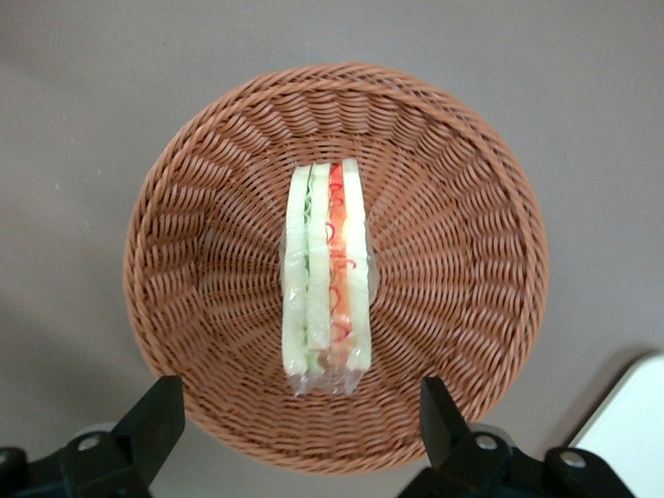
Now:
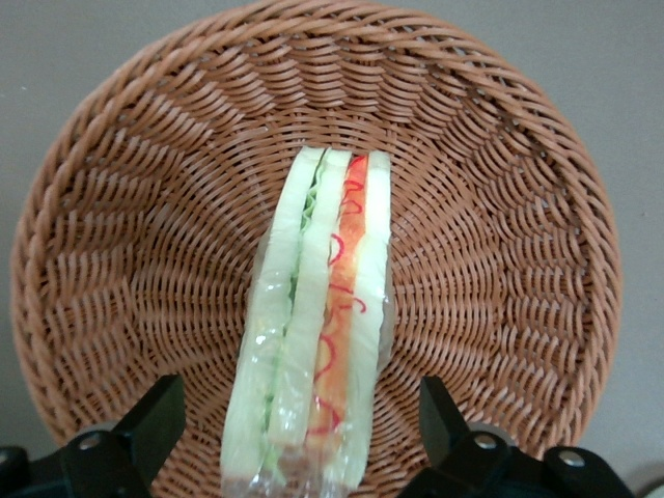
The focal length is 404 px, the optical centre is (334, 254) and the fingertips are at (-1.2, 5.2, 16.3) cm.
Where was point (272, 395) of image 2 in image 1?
[306, 325]
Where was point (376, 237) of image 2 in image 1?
[355, 218]
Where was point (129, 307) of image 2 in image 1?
[200, 307]
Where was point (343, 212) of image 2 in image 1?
[331, 206]
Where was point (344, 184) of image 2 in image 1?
[329, 186]
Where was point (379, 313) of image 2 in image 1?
[365, 266]
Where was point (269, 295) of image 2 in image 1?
[292, 269]
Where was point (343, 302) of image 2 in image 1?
[340, 264]
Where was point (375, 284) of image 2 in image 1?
[360, 249]
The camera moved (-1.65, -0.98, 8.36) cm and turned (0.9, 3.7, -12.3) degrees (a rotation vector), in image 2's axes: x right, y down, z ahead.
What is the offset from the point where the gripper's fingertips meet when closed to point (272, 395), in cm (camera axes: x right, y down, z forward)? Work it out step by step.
Match in image 1: (306, 325)
Lens distortion: small
With the camera's turn undone = (306, 325) rotated by (-0.9, -3.7, 12.3) degrees = (264, 322)
Shift in y = 322 - 395 = -73 px
Pixels from centre = 322 - 254 = 68 px
Depth = (focal length * move down - pixels from centre * move ahead) / shift = (404 * (-0.98) - 68 * 8.36) / (-73) = (-395.92 - 568.48) / (-73) = -964.4 / (-73) = 13.2 cm
Right of the camera = (x - centre x) * depth / focal length = (272 - 334) * 13.2 / 404 = -2.0 cm
Down from the camera = (y - centre y) * depth / focal length = (395 - 254) * 13.2 / 404 = 4.6 cm
From the fingertips = (right, down, depth) - fingertips = (-2.0, 4.6, 13.2) - (-1.2, 5.2, 16.3) = (-0.8, -0.6, -3.1) cm
Would closing now pinch that exact spot? maybe
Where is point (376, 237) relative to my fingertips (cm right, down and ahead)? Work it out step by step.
Match in image 1: (355, 218)
Lens distortion: small
With the camera's turn undone = (355, 218) rotated by (-0.9, -3.7, 12.3) degrees = (336, 227)
Shift in x = 336 - 376 = -40 px
Pixels from centre = 336 - 334 = 2 px
Depth = (focal length * move right - pixels from centre * move ahead) / shift = (404 * (-1.65) - 2 * 8.36) / (-40) = (-666.6 - 16.72) / (-40) = -683.32 / (-40) = 17.1 cm
Right of the camera = (x - centre x) * depth / focal length = (376 - 334) * 17.1 / 404 = 1.8 cm
Down from the camera = (y - centre y) * depth / focal length = (237 - 254) * 17.1 / 404 = -0.7 cm
From the fingertips = (right, down, depth) - fingertips = (1.8, -0.7, 17.1) - (-1.2, 5.2, 16.3) = (3.0, -5.9, 0.8) cm
Would closing now pinch that exact spot? no
